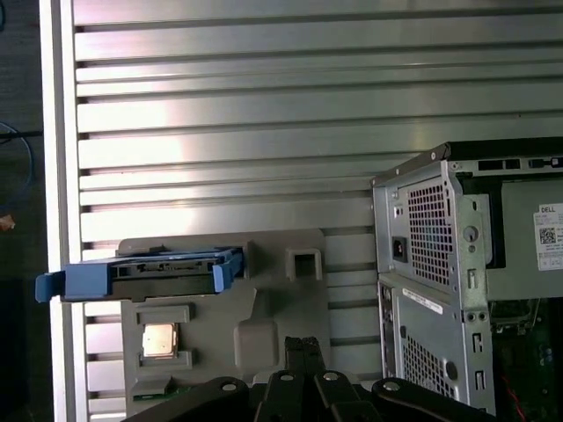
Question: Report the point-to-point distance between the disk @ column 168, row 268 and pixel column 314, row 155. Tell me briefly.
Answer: Roughly 8.5 in.

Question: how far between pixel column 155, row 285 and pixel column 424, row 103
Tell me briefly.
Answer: Roughly 13.2 in.

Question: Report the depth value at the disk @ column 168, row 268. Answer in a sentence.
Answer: That's 8.7 in.

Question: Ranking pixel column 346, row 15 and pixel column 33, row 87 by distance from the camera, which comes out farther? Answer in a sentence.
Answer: Pixel column 33, row 87 is further away.

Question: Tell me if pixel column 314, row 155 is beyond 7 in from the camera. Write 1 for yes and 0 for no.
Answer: 1

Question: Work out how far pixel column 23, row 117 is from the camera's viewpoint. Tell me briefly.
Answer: Looks like 47.6 in.

